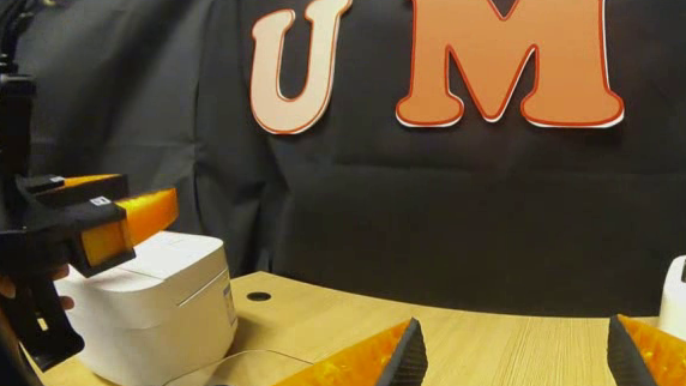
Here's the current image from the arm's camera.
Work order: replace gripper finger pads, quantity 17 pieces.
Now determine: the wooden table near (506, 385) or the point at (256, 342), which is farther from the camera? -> point at (256, 342)
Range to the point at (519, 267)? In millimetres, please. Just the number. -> 563
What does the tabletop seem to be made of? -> Light wood or wood laminate
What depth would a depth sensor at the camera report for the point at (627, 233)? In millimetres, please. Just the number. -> 444
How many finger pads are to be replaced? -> The work order lists 17 pieces.
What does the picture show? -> Grippers with orange fingers are around a table holding a white appliance, in front of a black backdrop with large letters on it.
